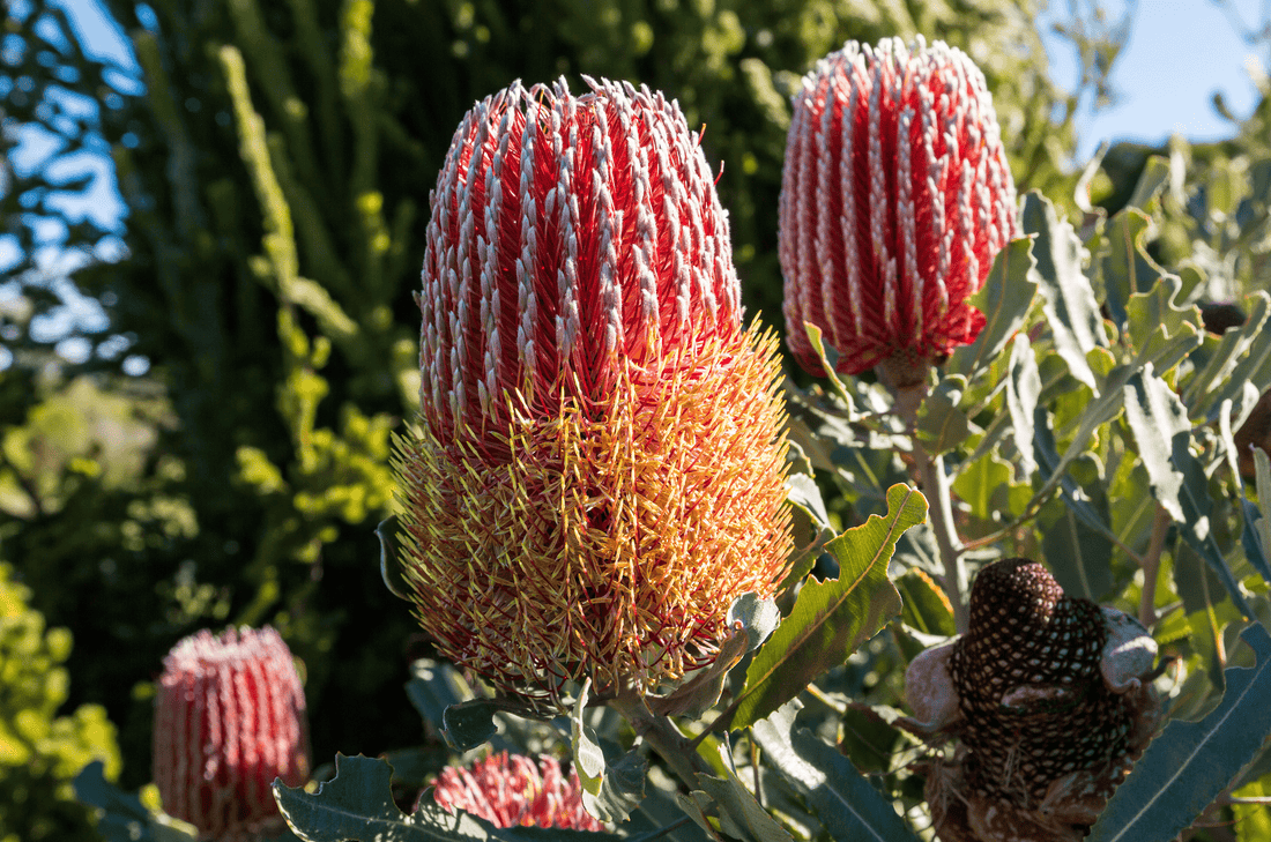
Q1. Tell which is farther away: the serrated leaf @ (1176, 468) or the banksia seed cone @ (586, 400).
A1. the serrated leaf

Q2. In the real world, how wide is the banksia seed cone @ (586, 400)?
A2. ~84 mm

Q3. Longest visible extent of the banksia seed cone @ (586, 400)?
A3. ~143 mm

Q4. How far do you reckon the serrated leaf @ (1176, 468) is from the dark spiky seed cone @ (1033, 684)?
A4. ~81 mm

